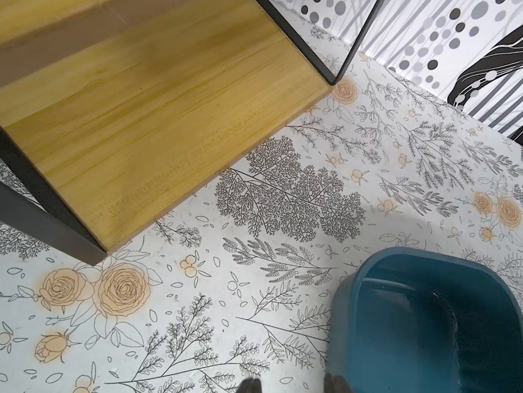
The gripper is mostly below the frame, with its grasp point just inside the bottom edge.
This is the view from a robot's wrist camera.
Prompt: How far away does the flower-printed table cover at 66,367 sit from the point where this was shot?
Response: 7.6 in.

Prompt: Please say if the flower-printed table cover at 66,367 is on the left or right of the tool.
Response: Left.

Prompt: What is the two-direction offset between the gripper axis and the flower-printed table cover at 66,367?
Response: Left 6.2 in / down 3.1 in.

